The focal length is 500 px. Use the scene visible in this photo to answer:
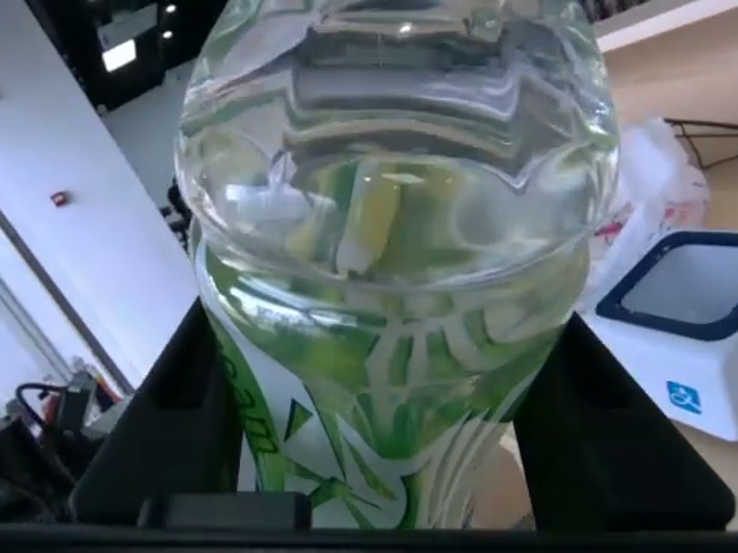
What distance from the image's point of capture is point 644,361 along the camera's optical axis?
0.994 ft

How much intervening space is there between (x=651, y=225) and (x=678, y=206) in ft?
0.119

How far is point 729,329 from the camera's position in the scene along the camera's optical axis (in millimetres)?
272

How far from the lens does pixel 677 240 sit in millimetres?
355

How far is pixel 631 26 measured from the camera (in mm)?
561

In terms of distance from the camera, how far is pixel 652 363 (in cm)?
29.9

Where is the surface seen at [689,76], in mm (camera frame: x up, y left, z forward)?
(250, -397, 648)

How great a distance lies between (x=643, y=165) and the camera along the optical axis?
47.8 cm

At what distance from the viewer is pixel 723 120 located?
2.109 ft

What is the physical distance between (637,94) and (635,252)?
0.398m

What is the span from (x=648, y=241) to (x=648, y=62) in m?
0.378

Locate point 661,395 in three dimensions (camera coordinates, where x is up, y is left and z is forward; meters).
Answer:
(-0.070, -0.170, 0.304)

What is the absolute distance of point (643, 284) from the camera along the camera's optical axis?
34.0cm

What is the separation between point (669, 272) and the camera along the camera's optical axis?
33.6cm

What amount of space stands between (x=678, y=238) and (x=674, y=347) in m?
0.109

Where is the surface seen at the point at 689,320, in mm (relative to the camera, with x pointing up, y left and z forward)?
(-25, -180, 294)
